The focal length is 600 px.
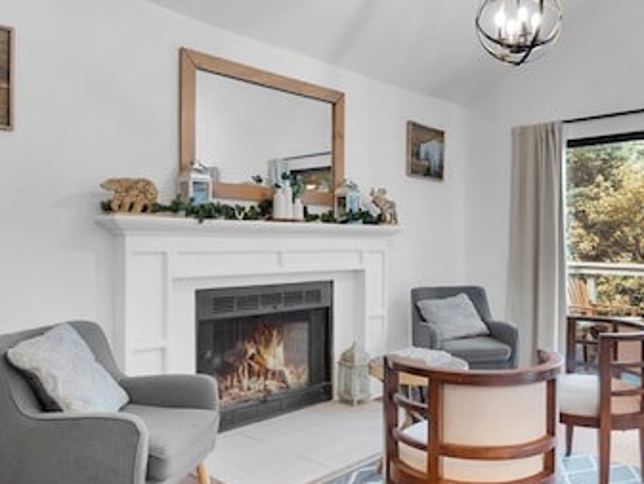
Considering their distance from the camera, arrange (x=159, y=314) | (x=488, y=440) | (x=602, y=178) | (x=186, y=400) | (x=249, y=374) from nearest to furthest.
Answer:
(x=488, y=440) < (x=186, y=400) < (x=159, y=314) < (x=249, y=374) < (x=602, y=178)

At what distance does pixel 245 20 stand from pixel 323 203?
4.43 ft

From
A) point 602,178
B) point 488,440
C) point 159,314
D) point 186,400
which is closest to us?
point 488,440

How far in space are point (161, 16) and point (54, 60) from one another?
27.4 inches

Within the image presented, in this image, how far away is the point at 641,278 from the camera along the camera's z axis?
4620mm

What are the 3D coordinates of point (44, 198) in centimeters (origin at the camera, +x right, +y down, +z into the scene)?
(-134, -22, 303)

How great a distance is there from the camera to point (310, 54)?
4.26 metres

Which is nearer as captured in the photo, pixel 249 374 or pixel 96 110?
pixel 96 110

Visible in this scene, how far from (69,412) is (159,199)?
1453mm

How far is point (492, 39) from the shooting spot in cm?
267

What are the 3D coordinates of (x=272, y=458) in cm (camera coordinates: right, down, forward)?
(-26, 118, 329)

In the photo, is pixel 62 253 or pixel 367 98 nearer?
pixel 62 253

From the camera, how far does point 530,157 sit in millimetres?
5067

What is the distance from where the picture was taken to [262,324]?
4118 mm

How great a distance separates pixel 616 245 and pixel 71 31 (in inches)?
165

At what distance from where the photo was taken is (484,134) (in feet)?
18.1

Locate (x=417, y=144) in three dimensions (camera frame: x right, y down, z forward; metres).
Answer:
(0.85, -0.86, 5.18)

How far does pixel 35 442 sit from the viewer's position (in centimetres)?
225

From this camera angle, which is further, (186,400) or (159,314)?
(159,314)

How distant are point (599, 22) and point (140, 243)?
4.00m

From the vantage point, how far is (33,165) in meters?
2.99

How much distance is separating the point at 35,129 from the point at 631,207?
4.26 m

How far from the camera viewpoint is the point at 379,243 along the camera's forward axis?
4.63 metres
